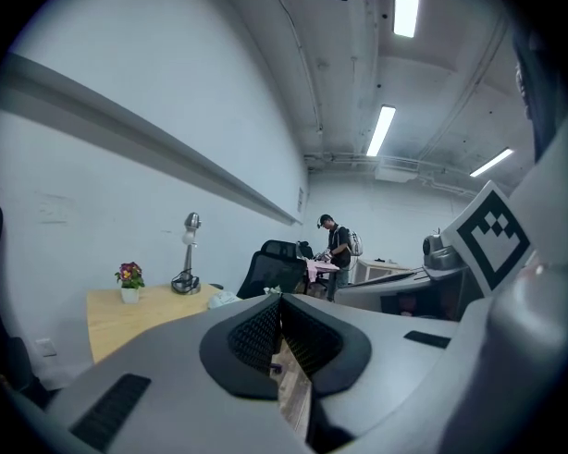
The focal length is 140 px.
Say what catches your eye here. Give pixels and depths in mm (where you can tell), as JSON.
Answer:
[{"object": "table", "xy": [123, 322]}, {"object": "pouch", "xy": [225, 300], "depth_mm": 505}]

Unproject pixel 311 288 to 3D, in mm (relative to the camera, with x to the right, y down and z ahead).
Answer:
(611, 1383, 2940)

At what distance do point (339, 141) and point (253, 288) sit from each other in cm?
329.4

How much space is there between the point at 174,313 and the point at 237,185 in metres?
1.167

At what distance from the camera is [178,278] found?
60.7 centimetres

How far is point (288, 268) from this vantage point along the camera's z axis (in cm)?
116.3

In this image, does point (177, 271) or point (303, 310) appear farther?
point (177, 271)

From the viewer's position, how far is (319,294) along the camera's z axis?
8.847 ft

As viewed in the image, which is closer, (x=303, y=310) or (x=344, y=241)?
(x=303, y=310)

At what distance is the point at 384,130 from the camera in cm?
167.2

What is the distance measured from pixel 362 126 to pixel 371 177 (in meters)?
1.793

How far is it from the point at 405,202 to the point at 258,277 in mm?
4308

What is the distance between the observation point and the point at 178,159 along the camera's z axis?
71.0 cm

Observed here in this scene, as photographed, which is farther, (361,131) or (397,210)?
(397,210)

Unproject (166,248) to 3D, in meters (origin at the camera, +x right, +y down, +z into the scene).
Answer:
(-0.739, 0.139, 0.720)

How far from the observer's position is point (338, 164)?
3.586 metres

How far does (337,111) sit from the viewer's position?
1937mm

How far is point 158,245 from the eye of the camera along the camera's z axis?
66.6cm
